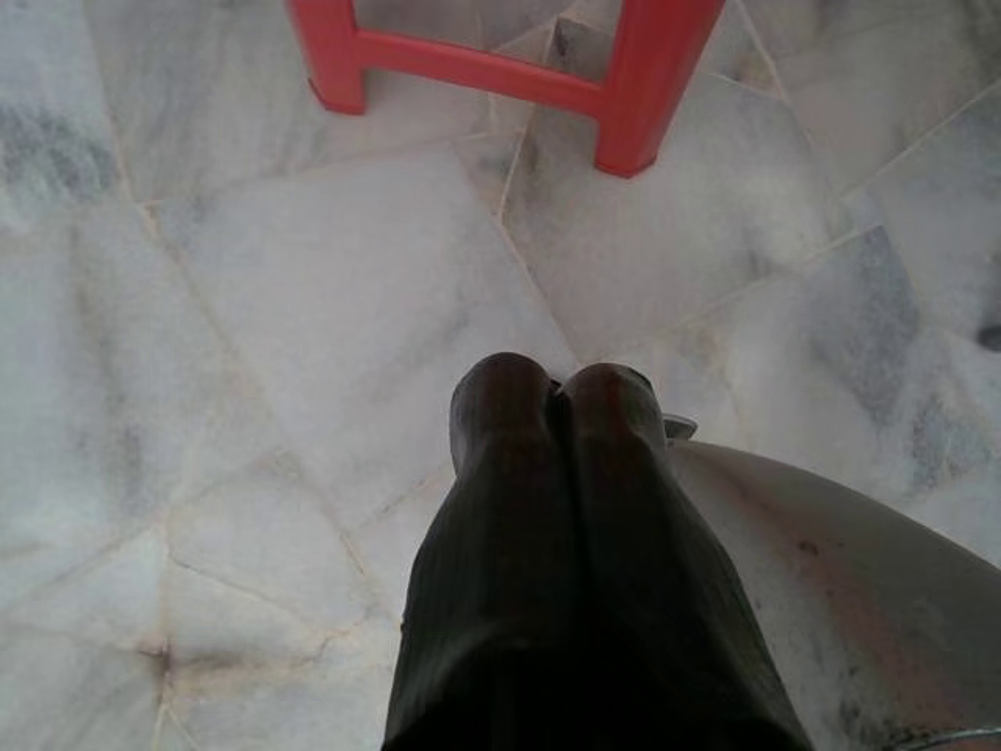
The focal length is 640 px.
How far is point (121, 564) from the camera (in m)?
0.64
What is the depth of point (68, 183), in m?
0.62
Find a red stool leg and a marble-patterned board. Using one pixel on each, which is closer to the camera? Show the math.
Red stool leg: at (662, 35), depth ≈ 40.5 cm
Marble-patterned board: at (360, 280), depth ≈ 63.2 cm
Depths: 40.5 < 63.2
Answer: red stool leg
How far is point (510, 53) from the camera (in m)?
0.63
